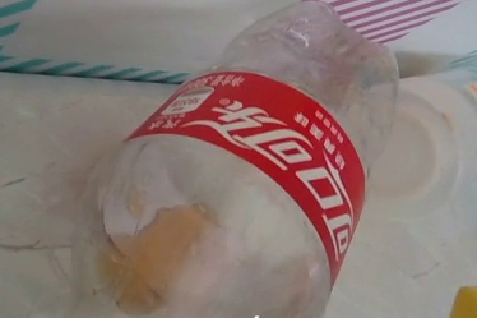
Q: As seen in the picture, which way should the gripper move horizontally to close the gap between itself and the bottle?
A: right
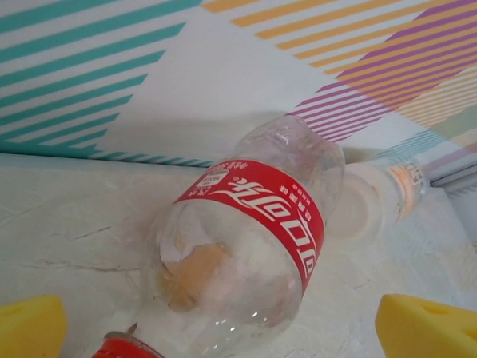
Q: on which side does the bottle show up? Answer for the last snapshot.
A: right
